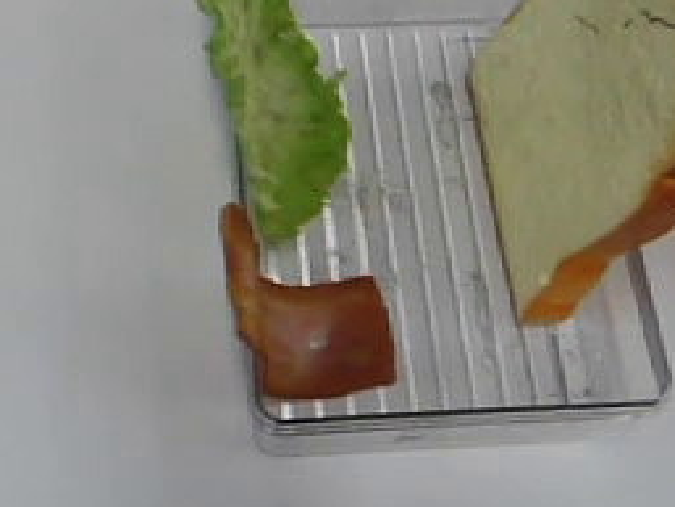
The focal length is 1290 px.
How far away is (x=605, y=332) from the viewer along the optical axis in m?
0.479

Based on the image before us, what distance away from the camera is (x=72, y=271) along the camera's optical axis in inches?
17.98

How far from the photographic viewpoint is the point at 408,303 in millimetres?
472

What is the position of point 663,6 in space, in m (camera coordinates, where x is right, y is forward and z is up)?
(0.096, 0.390, 0.073)

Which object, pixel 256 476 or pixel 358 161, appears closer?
pixel 256 476

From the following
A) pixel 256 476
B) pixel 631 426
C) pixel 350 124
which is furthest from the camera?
pixel 350 124

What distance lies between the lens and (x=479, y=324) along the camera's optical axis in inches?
18.62

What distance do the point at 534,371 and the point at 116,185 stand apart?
6.52 inches

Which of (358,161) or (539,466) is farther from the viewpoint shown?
(358,161)

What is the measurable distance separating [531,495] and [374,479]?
0.054 metres

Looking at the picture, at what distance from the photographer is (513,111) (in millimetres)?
475

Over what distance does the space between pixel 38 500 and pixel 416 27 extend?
9.46 inches

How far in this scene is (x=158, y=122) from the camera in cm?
48.9

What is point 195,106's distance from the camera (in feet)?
1.624

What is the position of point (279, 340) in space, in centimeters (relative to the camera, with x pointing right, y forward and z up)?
(-2.0, 45.0, -3.0)

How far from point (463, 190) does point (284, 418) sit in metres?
0.118

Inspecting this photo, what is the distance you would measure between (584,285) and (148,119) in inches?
6.76

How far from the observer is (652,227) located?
0.409 m

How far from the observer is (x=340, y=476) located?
0.441m

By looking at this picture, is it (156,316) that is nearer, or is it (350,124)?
(156,316)

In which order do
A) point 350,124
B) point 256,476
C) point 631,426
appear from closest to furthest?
point 256,476 < point 631,426 < point 350,124

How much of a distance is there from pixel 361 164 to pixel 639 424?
0.137 m

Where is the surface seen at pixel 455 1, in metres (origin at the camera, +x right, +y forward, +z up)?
(0.047, 0.519, 0.101)
